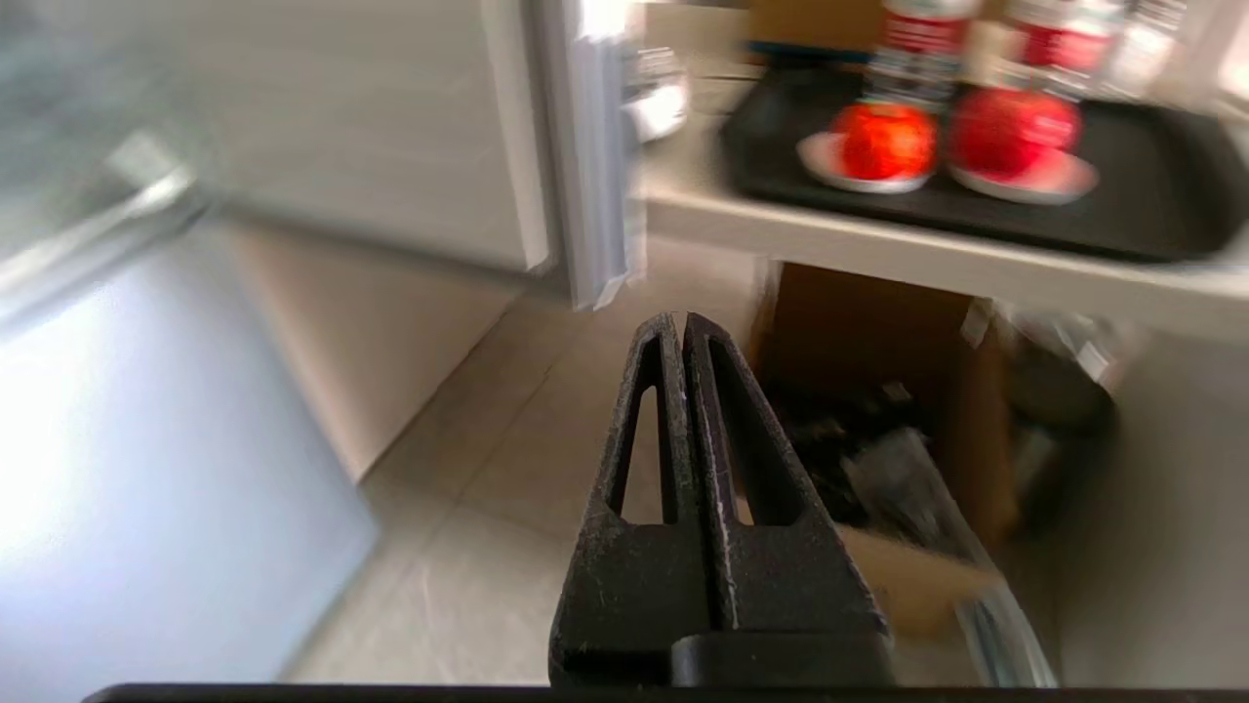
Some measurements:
Tell me the x, y and z of the red food as seen from the camera, in inches, with x right, y down, z forward. (8.6, -7.2, 20.4)
